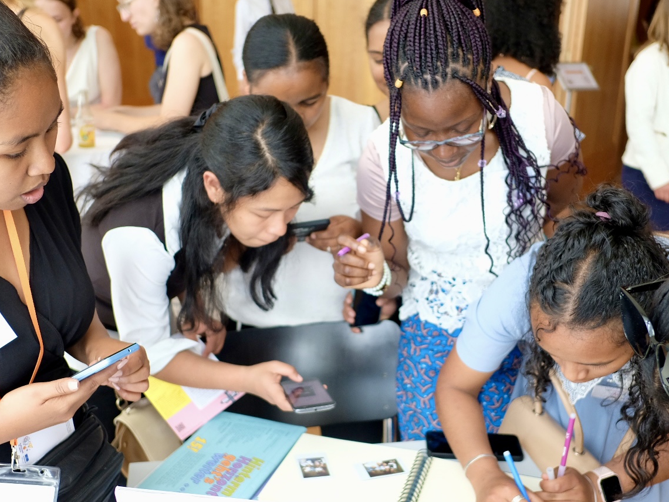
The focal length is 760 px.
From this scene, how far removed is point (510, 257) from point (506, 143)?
0.86 ft

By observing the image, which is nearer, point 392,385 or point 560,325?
point 560,325

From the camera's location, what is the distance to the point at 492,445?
1544 mm

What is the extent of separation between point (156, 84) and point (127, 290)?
2.88m

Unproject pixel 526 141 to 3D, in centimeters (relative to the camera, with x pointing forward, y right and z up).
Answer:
(176, 44, 25)

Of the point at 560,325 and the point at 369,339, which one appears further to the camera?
the point at 369,339

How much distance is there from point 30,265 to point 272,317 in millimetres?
935

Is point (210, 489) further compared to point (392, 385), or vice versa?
point (392, 385)

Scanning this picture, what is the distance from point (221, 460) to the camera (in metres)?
1.48

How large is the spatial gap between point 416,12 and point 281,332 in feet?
2.78

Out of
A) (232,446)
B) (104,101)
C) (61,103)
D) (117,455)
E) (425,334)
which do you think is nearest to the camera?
(61,103)

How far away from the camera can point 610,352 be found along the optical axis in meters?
1.31

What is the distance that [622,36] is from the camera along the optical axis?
532 centimetres

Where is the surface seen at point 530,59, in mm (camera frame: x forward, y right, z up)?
(2805, 717, 701)

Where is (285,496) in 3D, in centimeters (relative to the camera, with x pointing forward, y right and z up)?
(138, -9, -45)

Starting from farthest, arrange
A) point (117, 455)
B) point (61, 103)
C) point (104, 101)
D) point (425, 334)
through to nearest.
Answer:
point (104, 101) > point (425, 334) > point (117, 455) > point (61, 103)

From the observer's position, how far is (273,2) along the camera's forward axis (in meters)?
6.30

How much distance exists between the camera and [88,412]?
4.22ft

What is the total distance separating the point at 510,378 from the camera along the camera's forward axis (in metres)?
1.78

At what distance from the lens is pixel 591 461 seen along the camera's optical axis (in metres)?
1.44

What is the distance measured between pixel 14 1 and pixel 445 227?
193 centimetres

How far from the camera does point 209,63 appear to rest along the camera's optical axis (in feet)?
10.7

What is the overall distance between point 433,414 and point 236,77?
19.1 feet
